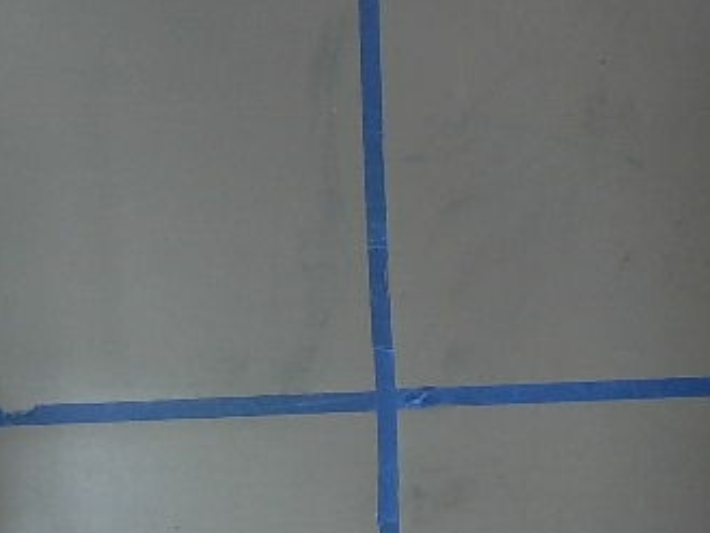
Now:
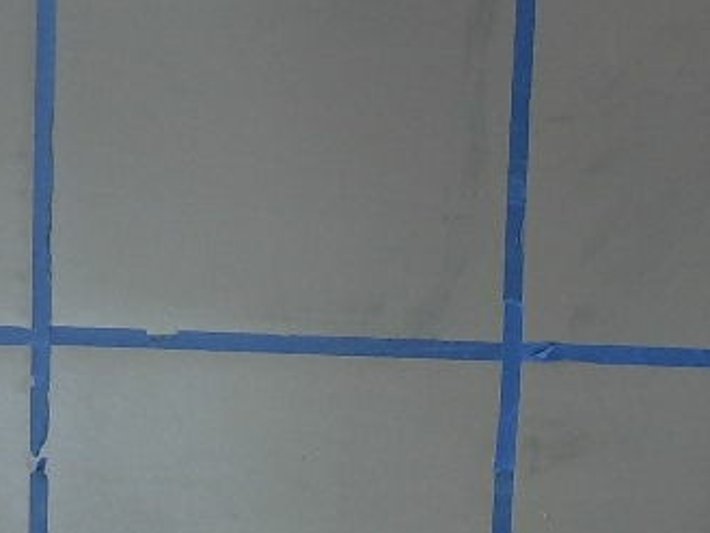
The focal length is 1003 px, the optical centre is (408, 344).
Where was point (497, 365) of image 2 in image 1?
[372, 415]
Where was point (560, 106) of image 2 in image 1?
[413, 145]
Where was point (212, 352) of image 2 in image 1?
[72, 425]
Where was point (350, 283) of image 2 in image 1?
[211, 343]
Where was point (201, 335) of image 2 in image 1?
[59, 408]
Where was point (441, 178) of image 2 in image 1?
[297, 227]
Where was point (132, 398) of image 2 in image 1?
out of view
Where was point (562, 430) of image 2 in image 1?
[444, 478]
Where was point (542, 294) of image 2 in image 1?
[412, 339]
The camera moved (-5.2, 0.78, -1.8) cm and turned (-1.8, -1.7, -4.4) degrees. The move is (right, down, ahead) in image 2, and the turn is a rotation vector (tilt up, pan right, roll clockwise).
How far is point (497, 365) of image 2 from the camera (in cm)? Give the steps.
In image 1: (372, 415)
Lens distortion: small
Corrected for the turn = (372, 415) rotated by (1.8, 1.7, 4.4) degrees = (398, 382)
Disparity in x = 398 - 497 = -99 px
Pixels from centre = 398 - 408 = -10 px
Depth = (focal length * move right - pixels from centre * move ahead) / disparity = (1003 * (-5.2) - (-10) * (-1.8)) / (-99) = (-5215.6 - 18) / (-99) = -5233.6 / (-99) = 52.9 cm
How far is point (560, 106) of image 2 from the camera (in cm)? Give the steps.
In image 1: (413, 145)
Lens distortion: small
Corrected for the turn = (413, 145) rotated by (1.8, 1.7, 4.4) degrees = (459, 114)
Disparity in x = 459 - 560 = -101 px
Pixels from centre = 459 - 408 = 51 px
Depth = (focal length * move right - pixels from centre * move ahead) / disparity = (1003 * (-5.2) - 51 * (-1.8)) / (-101) = (-5215.6 - (-91.8)) / (-101) = -5123.8 / (-101) = 50.7 cm
